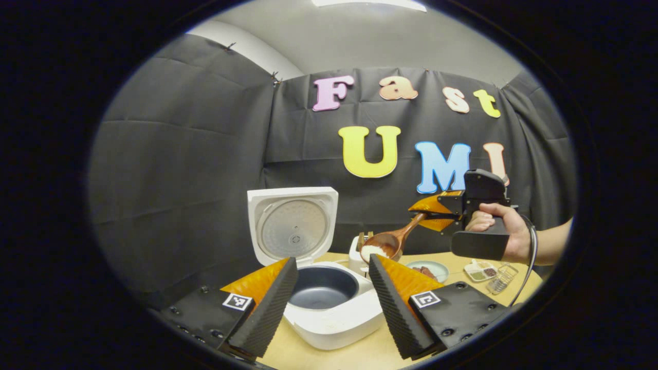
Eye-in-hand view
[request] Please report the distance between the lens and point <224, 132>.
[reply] About 28.1 inches from the camera.
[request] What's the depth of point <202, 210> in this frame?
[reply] Its depth is about 23.7 inches.
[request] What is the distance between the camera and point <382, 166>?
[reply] Estimated at 34.1 inches.
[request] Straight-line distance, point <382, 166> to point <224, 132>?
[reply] Just about 35.4 inches.
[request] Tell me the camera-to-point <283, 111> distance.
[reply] Looks like 40.6 inches.
